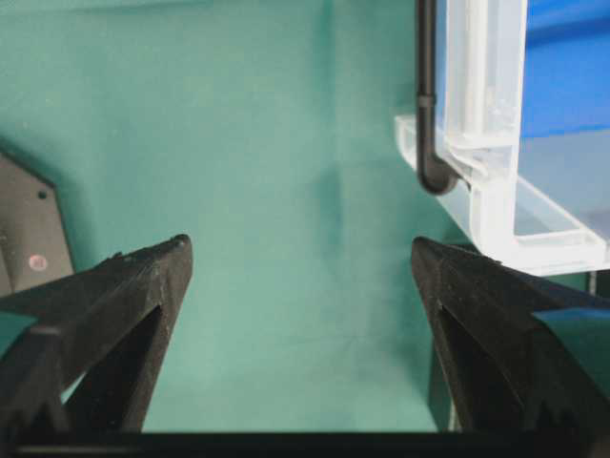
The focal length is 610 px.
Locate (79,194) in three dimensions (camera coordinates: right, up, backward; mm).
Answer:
(-138, 20, -388)

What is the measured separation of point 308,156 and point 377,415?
222mm

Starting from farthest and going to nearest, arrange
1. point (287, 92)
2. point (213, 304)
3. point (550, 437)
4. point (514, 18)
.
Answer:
point (213, 304) → point (287, 92) → point (514, 18) → point (550, 437)

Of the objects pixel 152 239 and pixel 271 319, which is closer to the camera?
pixel 152 239

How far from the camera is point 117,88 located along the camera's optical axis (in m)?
0.37

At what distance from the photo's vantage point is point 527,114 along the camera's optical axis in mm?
383

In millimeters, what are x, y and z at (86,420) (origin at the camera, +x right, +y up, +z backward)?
(-43, -40, -125)

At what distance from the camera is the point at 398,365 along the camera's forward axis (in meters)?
0.47

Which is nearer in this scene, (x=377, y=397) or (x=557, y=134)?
(x=557, y=134)

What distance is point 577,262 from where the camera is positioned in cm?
25.6

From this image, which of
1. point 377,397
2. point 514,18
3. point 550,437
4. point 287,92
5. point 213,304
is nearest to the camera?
point 550,437

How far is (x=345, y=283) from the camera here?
0.43 metres

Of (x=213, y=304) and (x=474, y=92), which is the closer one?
(x=474, y=92)

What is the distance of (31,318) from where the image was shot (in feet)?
0.33

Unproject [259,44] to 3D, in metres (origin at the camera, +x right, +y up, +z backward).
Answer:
(-0.021, 0.108, -0.364)

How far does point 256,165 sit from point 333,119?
0.06 m

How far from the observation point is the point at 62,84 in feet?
1.19

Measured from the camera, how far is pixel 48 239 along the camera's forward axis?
0.39 metres

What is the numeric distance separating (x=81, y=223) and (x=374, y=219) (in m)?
0.19

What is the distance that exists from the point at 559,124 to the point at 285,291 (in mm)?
212

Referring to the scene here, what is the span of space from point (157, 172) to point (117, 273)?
0.877 ft

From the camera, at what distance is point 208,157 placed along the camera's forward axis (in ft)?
1.27

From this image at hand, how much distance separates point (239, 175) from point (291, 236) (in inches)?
2.20
